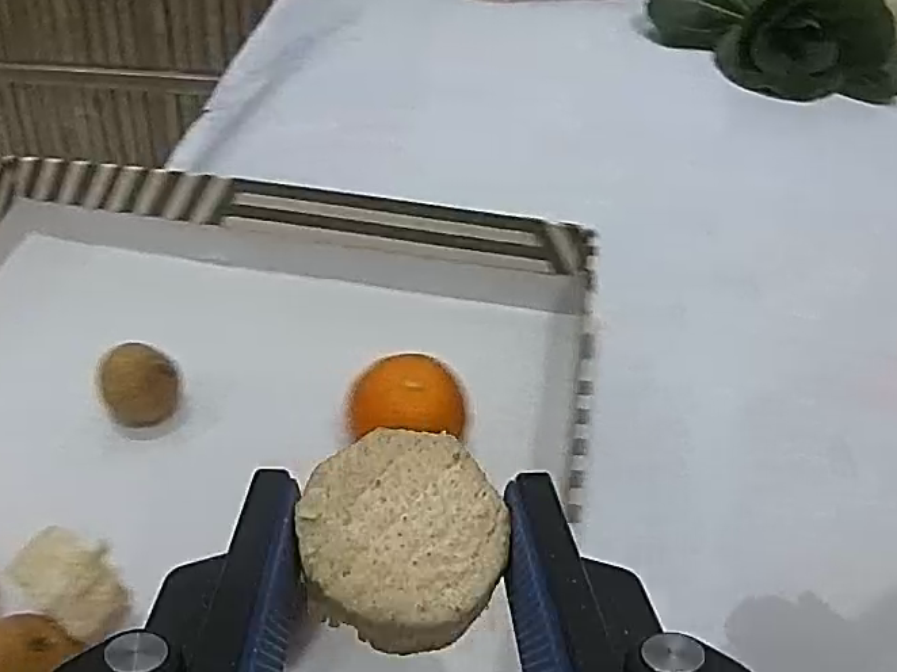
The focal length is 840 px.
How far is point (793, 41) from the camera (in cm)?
44.4
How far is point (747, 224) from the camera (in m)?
0.332
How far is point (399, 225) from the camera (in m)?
0.280
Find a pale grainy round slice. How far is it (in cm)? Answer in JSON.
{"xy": [405, 561], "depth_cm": 10.3}
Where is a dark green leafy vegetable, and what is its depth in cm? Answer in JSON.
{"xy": [808, 34], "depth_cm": 44.4}
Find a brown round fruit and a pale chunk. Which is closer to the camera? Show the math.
Brown round fruit: pixel (140, 384), depth ≈ 23.3 cm
Pale chunk: pixel (63, 579), depth ≈ 17.3 cm
Depths: 17.3 < 23.3
Closer: pale chunk
